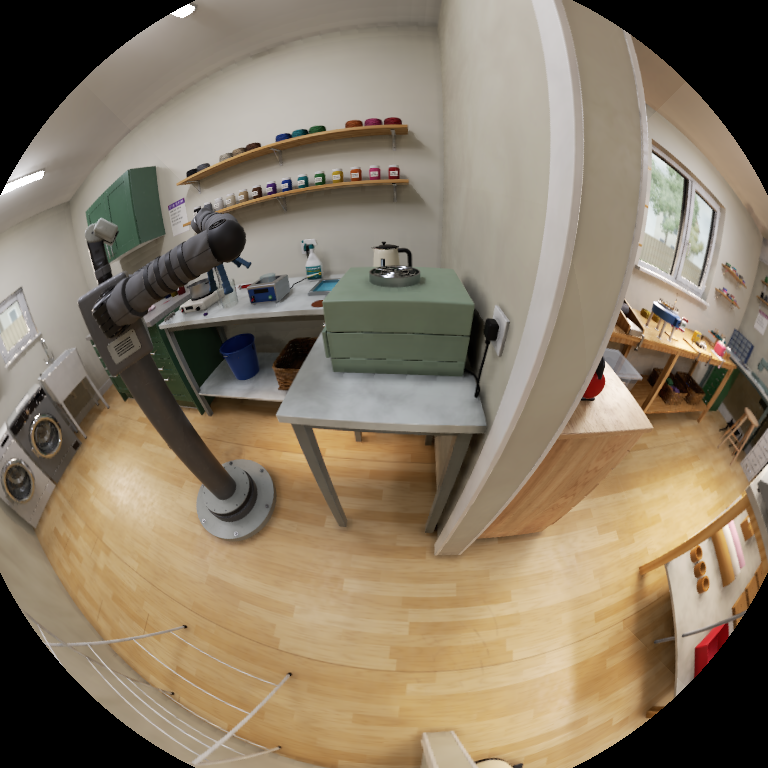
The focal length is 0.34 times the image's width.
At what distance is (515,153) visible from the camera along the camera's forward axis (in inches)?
11.60

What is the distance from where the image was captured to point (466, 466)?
73.9 centimetres

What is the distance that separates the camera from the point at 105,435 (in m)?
1.50

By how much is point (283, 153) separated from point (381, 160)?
61.6 cm

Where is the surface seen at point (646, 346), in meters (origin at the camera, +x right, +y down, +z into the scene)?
(1.645, -0.235, 1.002)

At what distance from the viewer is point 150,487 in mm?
1204

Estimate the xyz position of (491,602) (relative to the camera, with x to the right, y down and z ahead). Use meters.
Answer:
(0.493, 1.002, 0.809)

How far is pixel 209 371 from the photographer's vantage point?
186.1 centimetres

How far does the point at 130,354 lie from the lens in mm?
503

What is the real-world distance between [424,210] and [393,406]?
127.1 centimetres

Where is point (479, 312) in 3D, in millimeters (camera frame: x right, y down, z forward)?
(265, -198, 664)

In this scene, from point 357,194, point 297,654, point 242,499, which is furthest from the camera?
point 357,194

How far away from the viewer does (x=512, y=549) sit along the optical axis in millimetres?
1003

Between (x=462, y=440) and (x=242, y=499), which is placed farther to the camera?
(x=242, y=499)

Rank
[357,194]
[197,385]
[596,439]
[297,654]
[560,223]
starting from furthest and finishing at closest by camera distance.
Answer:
[197,385], [357,194], [297,654], [596,439], [560,223]

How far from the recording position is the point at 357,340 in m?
0.66

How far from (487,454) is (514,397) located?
0.577 ft

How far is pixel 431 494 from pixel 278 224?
1.89 meters

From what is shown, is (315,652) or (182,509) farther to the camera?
(182,509)

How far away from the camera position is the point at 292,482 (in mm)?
1365

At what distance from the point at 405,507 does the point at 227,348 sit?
5.388 feet

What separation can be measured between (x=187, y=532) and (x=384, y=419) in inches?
57.83

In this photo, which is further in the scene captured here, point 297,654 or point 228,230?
point 297,654
